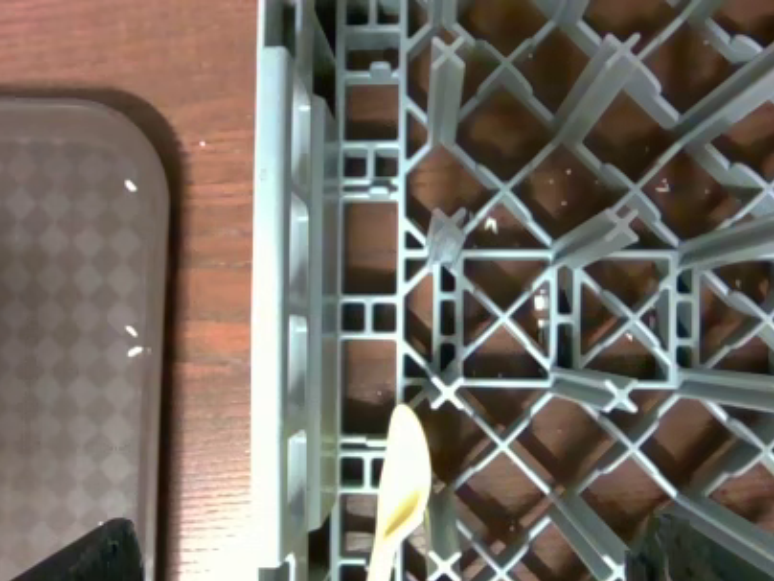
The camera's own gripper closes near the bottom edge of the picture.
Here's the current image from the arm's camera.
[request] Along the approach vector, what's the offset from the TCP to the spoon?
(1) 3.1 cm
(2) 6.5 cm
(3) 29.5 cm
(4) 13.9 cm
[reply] 4
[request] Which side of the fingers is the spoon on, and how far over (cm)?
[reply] Right 1.1 cm.
